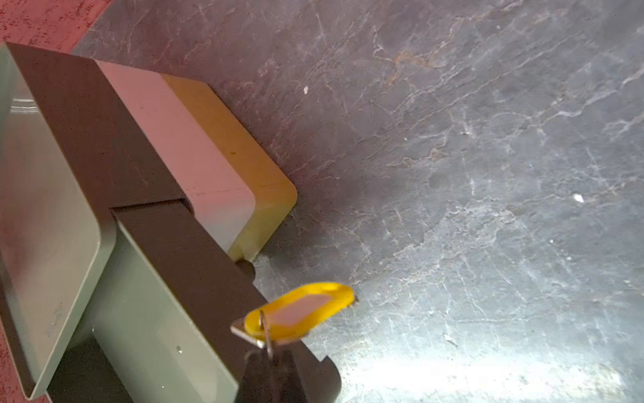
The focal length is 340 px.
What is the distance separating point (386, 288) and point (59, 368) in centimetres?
30.1

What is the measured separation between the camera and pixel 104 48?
1.693 ft

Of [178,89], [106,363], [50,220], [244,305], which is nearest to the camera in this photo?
[244,305]

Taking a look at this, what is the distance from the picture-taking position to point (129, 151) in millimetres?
233

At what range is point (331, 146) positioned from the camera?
34.5 cm

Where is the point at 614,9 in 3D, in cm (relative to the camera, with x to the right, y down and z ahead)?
(18.5, -11.6, 24.5)

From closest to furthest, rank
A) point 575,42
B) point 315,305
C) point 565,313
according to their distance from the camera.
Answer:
point 315,305 → point 575,42 → point 565,313

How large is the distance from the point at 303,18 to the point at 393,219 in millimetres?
208

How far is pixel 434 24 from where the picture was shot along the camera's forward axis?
292 millimetres

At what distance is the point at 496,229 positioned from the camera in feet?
0.956

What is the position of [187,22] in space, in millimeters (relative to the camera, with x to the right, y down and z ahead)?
(-180, -222, 421)

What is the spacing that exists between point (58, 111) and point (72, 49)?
50.6 cm

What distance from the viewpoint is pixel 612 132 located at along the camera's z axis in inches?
10.01

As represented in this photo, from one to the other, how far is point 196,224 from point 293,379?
16.7cm

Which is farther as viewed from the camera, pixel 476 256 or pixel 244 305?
pixel 476 256

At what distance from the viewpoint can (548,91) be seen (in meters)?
0.266

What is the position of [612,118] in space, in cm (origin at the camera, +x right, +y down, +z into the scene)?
(18.6, -5.2, 25.3)

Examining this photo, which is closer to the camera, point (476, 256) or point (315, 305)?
point (315, 305)

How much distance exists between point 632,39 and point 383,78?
157 millimetres

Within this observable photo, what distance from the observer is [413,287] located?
1.070ft

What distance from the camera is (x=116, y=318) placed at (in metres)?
0.296

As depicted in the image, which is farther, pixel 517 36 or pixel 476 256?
pixel 476 256

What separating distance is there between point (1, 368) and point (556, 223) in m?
0.891
